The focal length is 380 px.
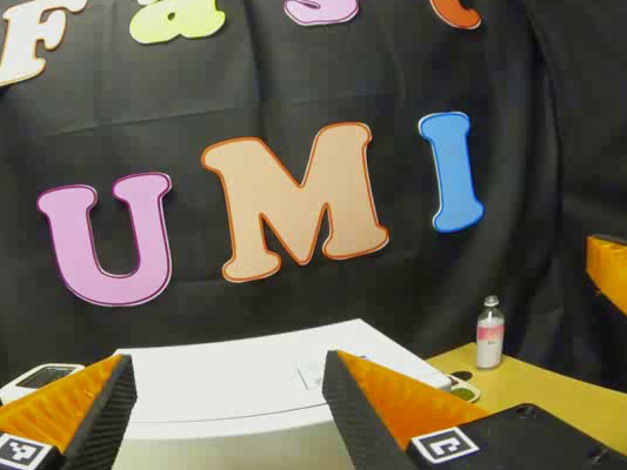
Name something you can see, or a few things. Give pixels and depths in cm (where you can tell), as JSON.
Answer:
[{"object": "white microwave", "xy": [237, 437], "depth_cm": 29.0}, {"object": "yellow table", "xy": [566, 413]}]

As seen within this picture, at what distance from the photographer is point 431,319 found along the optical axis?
800 millimetres

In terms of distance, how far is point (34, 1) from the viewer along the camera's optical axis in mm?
565

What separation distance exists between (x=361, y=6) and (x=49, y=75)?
2.499 feet

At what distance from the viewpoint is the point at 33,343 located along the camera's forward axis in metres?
0.62

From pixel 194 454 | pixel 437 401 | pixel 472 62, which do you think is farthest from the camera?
pixel 472 62

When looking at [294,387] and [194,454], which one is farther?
[294,387]

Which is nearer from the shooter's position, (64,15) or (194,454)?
(194,454)

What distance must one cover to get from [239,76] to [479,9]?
750 millimetres

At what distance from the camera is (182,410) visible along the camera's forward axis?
12.71 inches

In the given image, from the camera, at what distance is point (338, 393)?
0.14m

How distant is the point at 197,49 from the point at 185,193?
1.159 ft

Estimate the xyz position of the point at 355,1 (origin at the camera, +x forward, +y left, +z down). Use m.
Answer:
(0.759, -0.142, -0.634)

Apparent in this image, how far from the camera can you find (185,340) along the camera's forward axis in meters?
0.69

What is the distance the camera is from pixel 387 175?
2.490 feet

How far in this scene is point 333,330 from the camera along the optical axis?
1.816ft

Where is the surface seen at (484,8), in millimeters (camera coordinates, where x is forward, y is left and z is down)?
(816, -544, -686)

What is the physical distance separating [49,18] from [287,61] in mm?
600
